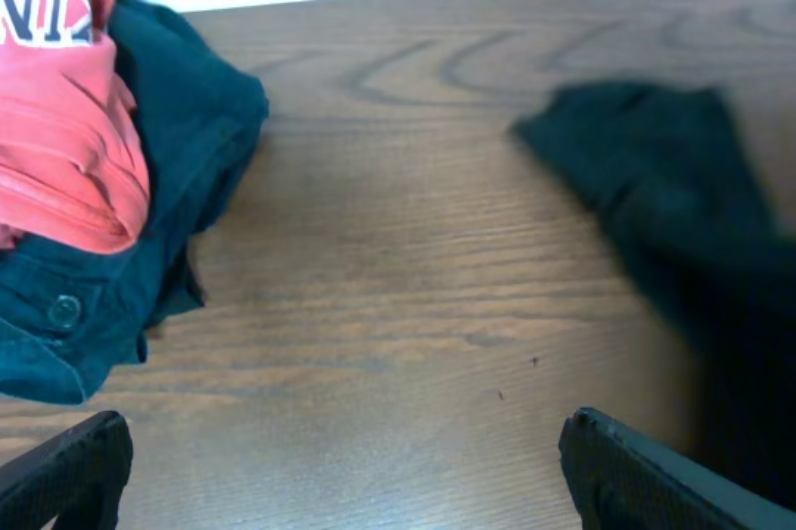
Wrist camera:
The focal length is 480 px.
If this photo were rotated 90 degrees clockwise, would the navy garment near [25, 333] end up nearer the bottom or top? -> top
Sharing only one half of the picture, right or left, which half would mostly show the navy garment near [25, 333]? -> left
If the robot shifts sideways to the camera's right, does it go away from or toward the button near [65, 311]? -> away from
